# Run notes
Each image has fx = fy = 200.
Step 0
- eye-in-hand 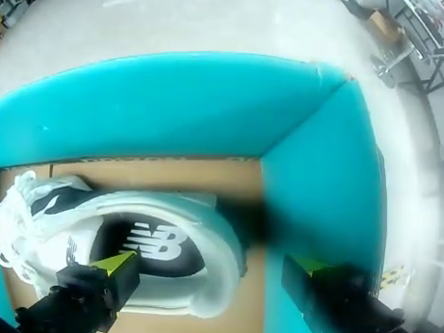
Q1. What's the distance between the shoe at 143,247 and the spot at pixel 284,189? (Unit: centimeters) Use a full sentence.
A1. The actual distance between the shoe at 143,247 and the spot at pixel 284,189 is close to 12.3 cm.

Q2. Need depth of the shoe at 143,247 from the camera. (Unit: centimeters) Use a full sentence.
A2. From where the picture was taken, the shoe at 143,247 is about 14.6 cm away.

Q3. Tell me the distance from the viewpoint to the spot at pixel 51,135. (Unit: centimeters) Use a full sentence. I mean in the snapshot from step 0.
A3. From where the picture was taken, the spot at pixel 51,135 is about 10.1 cm away.

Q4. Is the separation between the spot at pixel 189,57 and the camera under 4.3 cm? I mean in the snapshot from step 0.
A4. no

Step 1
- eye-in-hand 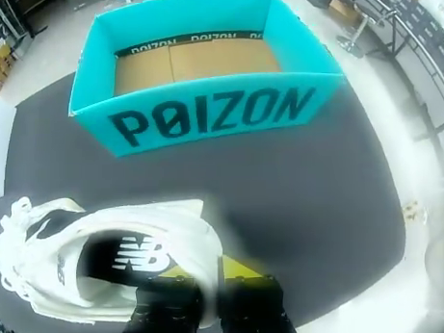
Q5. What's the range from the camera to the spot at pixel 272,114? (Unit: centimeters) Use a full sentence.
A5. The image puts the spot at pixel 272,114 at a depth of 33.8 cm.

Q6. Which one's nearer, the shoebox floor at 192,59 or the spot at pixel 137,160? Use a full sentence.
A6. Looking at the shoebox floor at 192,59 and the spot at pixel 137,160, the camera sits closer to the spot at pixel 137,160.

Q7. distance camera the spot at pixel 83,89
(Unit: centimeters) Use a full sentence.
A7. From the viewpoint of this photo, the spot at pixel 83,89 is 24.2 cm away.

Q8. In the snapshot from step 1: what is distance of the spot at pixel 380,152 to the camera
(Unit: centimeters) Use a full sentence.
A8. The spot at pixel 380,152 has a depth from the camera of 40.3 cm.

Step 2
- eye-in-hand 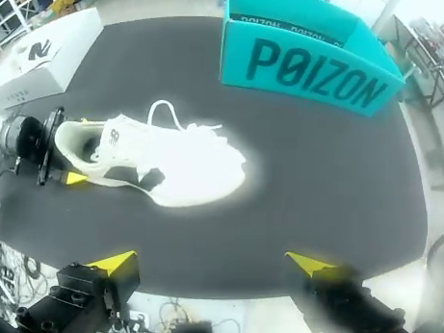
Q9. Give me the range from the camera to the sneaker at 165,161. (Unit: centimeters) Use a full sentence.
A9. Relative to the camera, the sneaker at 165,161 sits at a depth of 25.6 cm.

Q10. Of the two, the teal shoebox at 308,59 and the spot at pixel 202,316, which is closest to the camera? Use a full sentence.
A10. Out of the teal shoebox at 308,59 and the spot at pixel 202,316, closest to the camera is the teal shoebox at 308,59.

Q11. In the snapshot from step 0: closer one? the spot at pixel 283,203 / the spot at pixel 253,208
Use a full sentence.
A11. From the camera's viewpoint, the closer of the spot at pixel 283,203 and the spot at pixel 253,208 is the spot at pixel 283,203.

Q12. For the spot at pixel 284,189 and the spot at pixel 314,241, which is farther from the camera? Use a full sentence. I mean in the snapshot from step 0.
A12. Between the spot at pixel 284,189 and the spot at pixel 314,241, the one lying at greater depth is the spot at pixel 284,189.

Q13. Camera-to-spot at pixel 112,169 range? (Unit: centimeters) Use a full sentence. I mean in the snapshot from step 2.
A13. The camera is separated from the spot at pixel 112,169 by 24.4 cm.

